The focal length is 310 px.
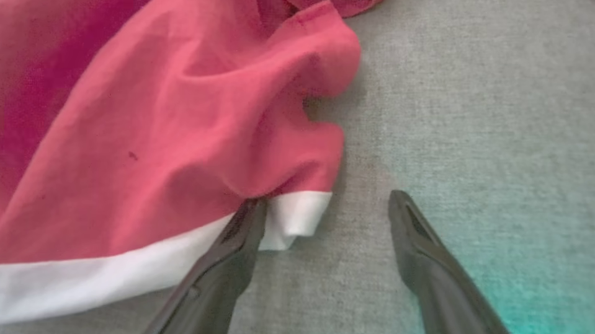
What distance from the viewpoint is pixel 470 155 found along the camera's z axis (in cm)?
10.1

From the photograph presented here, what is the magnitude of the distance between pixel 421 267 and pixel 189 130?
0.250ft

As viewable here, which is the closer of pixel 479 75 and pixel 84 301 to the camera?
pixel 84 301

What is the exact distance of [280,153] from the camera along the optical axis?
0.320 ft

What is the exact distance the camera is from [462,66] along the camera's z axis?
4.94 inches

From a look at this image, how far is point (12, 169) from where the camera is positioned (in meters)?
0.11

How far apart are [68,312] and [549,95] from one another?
0.18m

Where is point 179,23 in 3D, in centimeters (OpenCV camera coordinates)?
(-3.9, -4.8, 10.7)

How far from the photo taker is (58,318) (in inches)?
4.40

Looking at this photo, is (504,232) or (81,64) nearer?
(504,232)

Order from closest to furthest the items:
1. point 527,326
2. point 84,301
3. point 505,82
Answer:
point 527,326
point 84,301
point 505,82

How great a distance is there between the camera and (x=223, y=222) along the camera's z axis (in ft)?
0.33

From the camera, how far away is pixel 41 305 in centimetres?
9.3

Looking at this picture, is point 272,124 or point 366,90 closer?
point 272,124

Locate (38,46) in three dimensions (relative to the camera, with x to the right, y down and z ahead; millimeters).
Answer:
(-92, -43, 114)

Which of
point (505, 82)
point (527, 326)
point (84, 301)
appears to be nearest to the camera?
point (527, 326)

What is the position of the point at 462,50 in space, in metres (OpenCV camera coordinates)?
(0.073, -0.052, 0.131)

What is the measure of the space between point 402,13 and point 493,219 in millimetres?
123

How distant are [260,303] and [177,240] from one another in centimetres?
3.2

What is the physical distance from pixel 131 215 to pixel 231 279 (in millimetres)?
41

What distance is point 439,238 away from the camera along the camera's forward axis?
0.264ft

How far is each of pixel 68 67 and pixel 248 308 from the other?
0.11 metres

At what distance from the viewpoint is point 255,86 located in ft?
0.30
